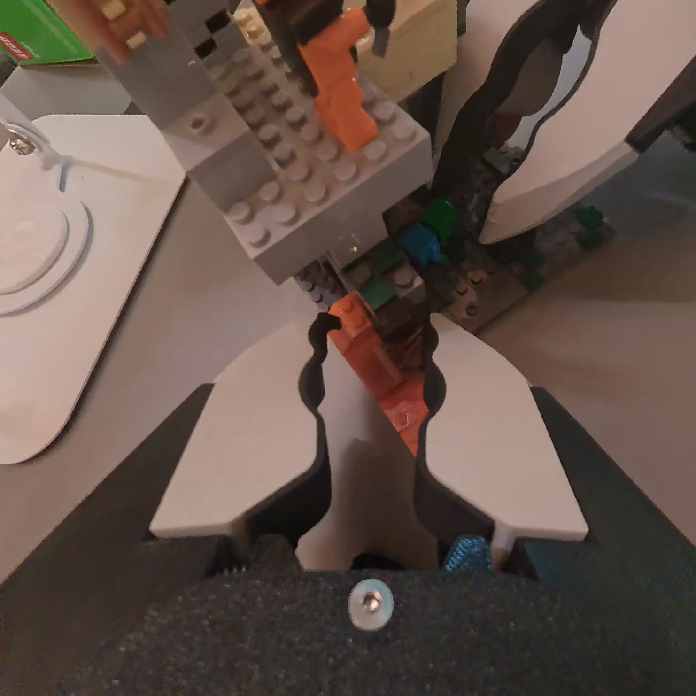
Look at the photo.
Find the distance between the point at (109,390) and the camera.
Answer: 8.0 in
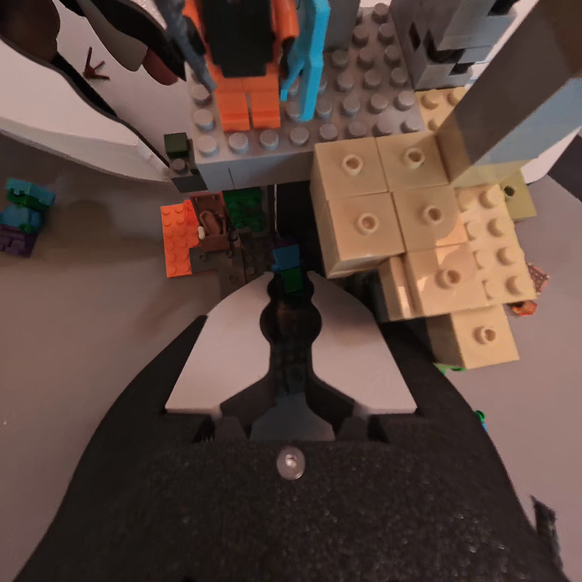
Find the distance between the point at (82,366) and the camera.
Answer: 5.6 in
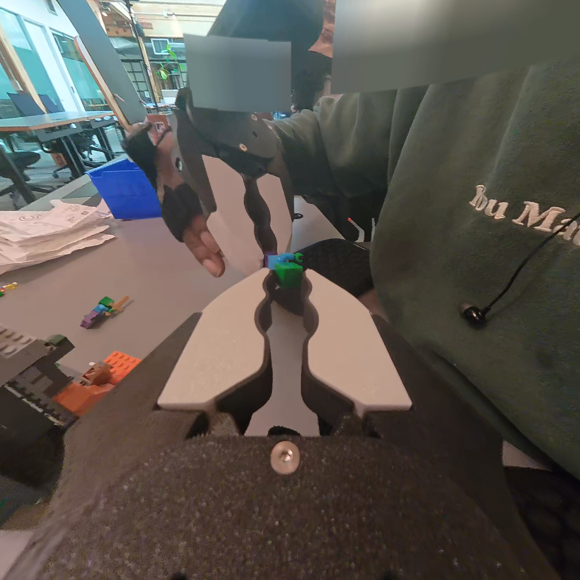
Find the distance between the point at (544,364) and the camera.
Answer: 6.0 in
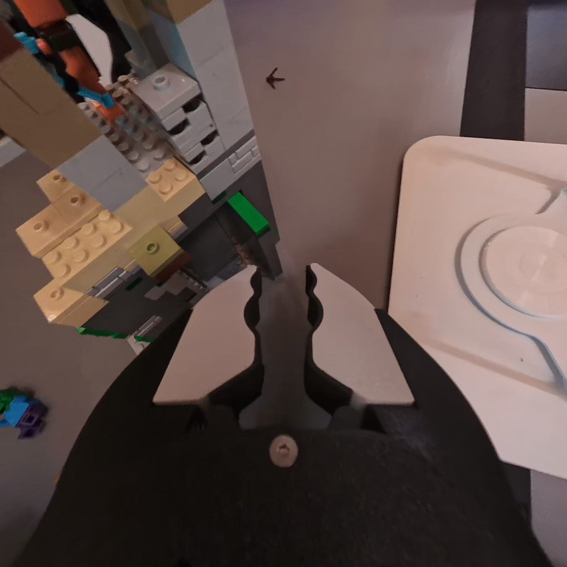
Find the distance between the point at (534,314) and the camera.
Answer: 5.6 in
